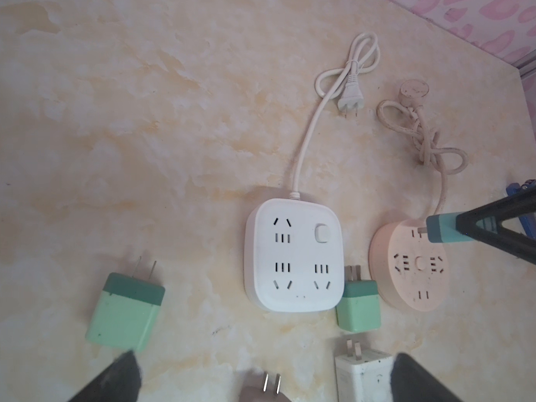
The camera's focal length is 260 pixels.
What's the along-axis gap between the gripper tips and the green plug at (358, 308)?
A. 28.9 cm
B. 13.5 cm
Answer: B
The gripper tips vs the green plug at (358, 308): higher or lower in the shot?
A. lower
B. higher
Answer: A
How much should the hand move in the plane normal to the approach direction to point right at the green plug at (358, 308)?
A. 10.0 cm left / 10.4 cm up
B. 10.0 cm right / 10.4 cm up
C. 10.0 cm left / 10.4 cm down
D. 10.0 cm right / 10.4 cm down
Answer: D
